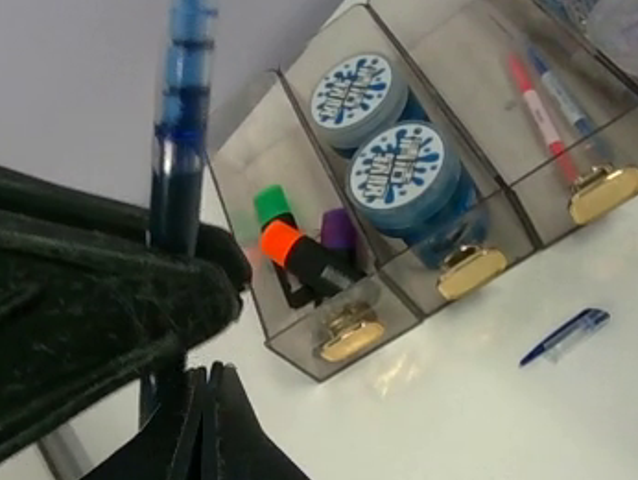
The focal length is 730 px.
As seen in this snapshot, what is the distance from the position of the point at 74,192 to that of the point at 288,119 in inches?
18.31

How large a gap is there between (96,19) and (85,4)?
0.046ft

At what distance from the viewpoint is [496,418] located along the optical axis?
398mm

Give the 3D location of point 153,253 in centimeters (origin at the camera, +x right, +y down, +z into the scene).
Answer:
(-3.0, 0.3, 13.1)

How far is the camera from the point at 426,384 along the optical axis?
0.43 metres

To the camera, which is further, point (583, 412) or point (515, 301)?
point (515, 301)

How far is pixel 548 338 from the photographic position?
1.331ft

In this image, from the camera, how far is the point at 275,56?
0.67m

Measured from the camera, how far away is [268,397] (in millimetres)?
478

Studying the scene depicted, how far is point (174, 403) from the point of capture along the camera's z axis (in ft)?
0.39

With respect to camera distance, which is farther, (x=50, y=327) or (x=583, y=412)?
(x=583, y=412)

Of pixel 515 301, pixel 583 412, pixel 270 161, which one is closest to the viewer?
pixel 583 412

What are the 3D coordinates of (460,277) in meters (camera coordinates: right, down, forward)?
(0.077, 0.021, 0.412)

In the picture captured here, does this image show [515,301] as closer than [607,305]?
No

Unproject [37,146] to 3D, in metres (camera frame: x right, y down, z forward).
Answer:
(-0.223, -0.074, 0.562)

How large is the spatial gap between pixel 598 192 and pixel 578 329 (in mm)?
72

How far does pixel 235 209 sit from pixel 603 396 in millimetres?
301

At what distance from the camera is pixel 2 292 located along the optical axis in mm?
128

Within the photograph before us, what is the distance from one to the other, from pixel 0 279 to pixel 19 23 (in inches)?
17.81

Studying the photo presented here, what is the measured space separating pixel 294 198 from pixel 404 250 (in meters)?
0.14

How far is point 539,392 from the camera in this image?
1.296 ft

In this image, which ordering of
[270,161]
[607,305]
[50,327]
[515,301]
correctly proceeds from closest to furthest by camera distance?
[50,327] → [607,305] → [515,301] → [270,161]

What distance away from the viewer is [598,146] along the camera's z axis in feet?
1.28
